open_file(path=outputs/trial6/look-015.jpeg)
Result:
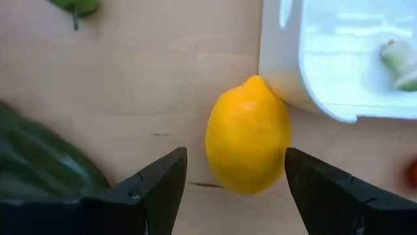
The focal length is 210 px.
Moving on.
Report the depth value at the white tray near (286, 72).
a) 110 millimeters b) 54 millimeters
a

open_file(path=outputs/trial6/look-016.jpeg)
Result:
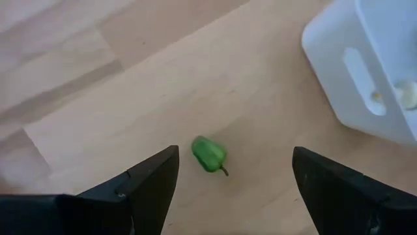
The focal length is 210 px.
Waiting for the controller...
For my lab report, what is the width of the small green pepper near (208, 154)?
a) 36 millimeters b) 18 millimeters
a

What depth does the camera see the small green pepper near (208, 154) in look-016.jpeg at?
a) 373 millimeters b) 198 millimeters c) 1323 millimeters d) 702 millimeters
b

